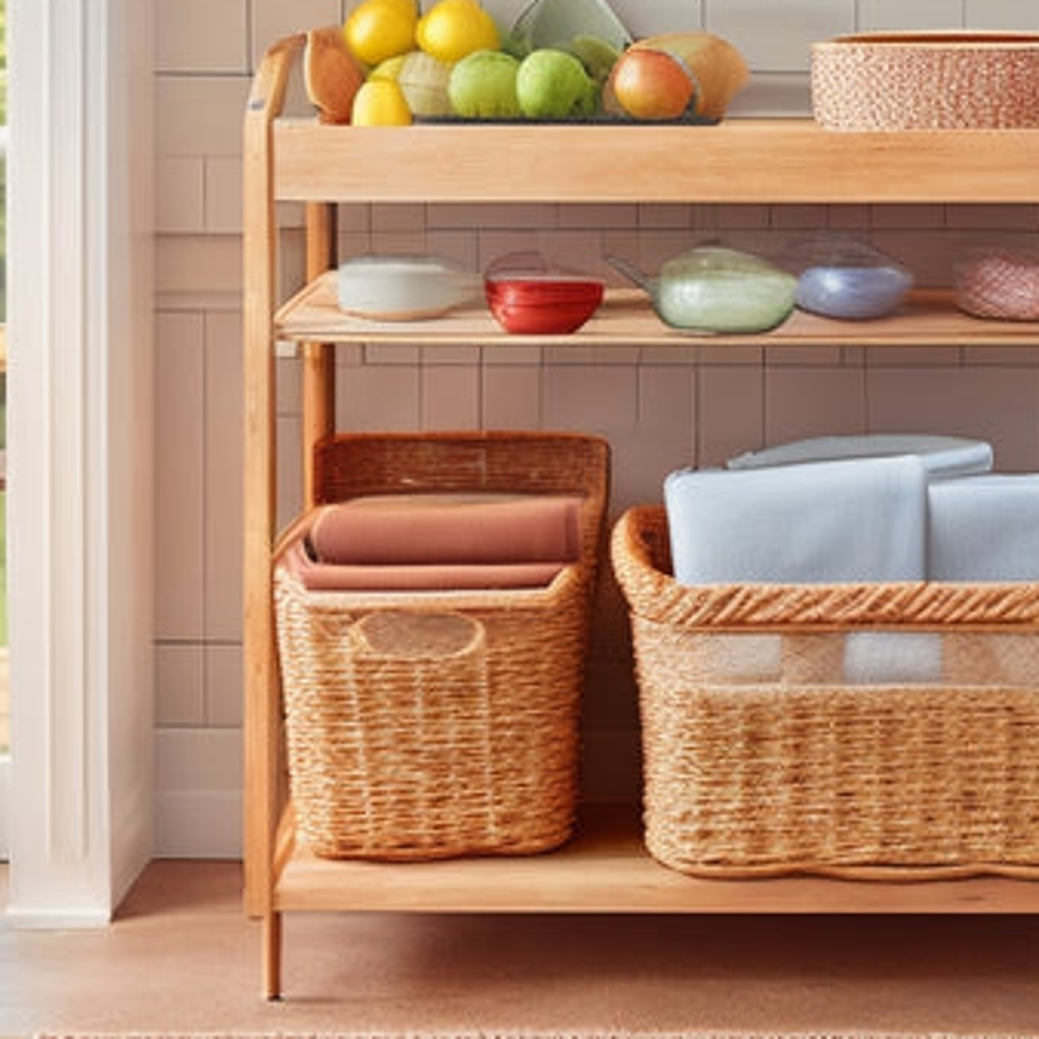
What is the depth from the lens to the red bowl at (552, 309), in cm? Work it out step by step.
Opposite edges: (485, 298), (604, 300)
True size across the line of sight ~ 14.1 cm
Size in pixels = sqrt((604 - 485)**2 + (300 - 298)**2) = 119 px
Focal length ~ 2690 px
Depth = focal length * true size / size in pixels = 2690 * 14.1 / 119 = 318.7 cm
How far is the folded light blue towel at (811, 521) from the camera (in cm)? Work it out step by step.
Opposite edges: (668, 533), (926, 518)
True size across the line of sight ~ 30.6 cm
Size in pixels = sqrt((926 - 668)**2 + (533 - 518)**2) = 258 px
Depth = focal length * true size / size in pixels = 2690 * 30.6 / 258 = 319.0 cm
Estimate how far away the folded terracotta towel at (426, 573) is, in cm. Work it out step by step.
Opposite edges: (288, 565), (548, 585)
True size across the line of sight ~ 31.4 cm
Size in pixels = sqrt((548 - 288)**2 + (585 - 565)**2) = 261 px
Depth = focal length * true size / size in pixels = 2690 * 31.4 / 261 = 323.6 cm
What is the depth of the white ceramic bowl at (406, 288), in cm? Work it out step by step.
Opposite edges: (335, 288), (477, 288)
True size across the line of sight ~ 17.2 cm
Size in pixels = 477 - 335 = 142 px
Depth = focal length * true size / size in pixels = 2690 * 17.2 / 142 = 325.8 cm
